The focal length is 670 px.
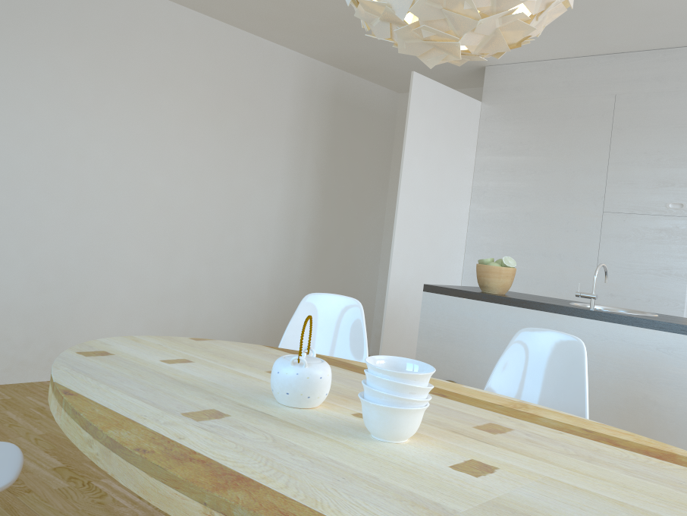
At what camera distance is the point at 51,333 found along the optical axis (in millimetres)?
4417

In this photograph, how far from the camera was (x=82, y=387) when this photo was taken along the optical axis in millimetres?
1559

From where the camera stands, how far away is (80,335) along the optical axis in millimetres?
4568

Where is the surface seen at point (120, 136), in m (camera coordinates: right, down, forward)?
(-1.54, -0.83, 4.61)

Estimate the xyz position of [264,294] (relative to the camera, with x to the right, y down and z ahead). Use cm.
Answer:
(-68, 31, 575)

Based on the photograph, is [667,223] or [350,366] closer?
[350,366]

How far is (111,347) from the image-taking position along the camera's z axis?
205 centimetres

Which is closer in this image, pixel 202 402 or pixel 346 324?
pixel 202 402

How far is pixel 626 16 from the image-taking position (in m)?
4.05

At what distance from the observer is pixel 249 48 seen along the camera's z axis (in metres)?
5.34

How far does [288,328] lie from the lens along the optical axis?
9.29ft

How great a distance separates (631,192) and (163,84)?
3408mm

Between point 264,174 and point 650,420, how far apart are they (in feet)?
12.1

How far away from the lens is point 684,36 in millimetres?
4268

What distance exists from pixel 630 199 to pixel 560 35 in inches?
48.6

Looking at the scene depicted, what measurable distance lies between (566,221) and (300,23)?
2.47 meters

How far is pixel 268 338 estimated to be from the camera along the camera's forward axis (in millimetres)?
5845

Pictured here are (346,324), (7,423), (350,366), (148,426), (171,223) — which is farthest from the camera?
(171,223)

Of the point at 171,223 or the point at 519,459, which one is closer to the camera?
the point at 519,459

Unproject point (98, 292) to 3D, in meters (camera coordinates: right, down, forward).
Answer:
(-1.67, 0.23, 4.63)

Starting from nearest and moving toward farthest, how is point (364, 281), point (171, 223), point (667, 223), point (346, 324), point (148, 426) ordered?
1. point (148, 426)
2. point (346, 324)
3. point (667, 223)
4. point (171, 223)
5. point (364, 281)

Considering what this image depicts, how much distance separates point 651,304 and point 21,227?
4.13 m

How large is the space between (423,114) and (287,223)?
163 centimetres
